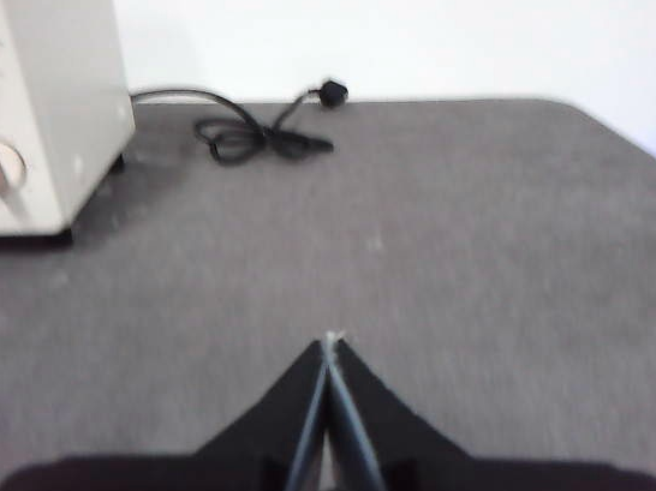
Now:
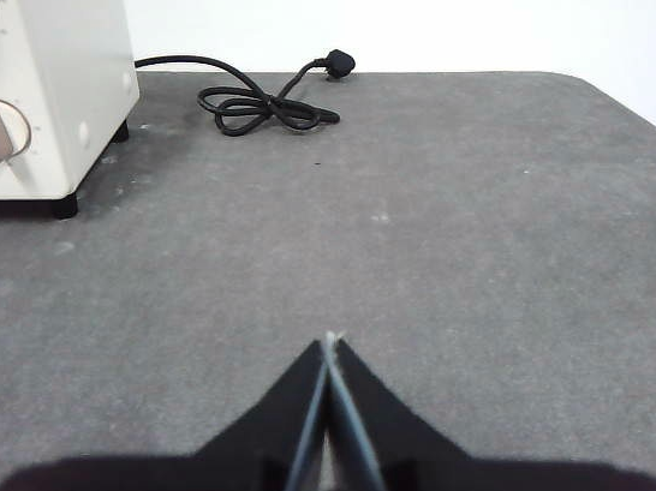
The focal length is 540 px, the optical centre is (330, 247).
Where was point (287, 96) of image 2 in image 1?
[281, 127]
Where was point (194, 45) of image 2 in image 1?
[189, 77]
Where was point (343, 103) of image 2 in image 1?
[336, 132]
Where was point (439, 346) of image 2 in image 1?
[433, 372]
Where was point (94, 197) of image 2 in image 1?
[89, 230]
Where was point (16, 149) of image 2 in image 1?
[11, 186]
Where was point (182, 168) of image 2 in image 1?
[177, 199]
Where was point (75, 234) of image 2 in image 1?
[70, 267]
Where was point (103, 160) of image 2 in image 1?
[99, 193]
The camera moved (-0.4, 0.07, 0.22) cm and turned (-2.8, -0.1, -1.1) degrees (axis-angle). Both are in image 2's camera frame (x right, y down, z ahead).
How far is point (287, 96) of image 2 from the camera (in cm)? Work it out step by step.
Same point in image 1: (281, 127)
Lens distortion: small
With the camera's turn undone = (281, 127) rotated by (2.8, 0.1, 1.1) degrees = (284, 98)
Disparity in x = 284 - 287 = -3 px, too small to triangulate
Depth ≈ 65.2 cm
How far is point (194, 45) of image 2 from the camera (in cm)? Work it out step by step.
Same point in image 1: (189, 77)
Lens distortion: small
With the camera's turn undone = (189, 77) rotated by (2.8, 0.1, 1.1) degrees = (191, 45)
Disparity in x = 191 - 194 = -3 px, too small to triangulate
Depth ≈ 70.9 cm
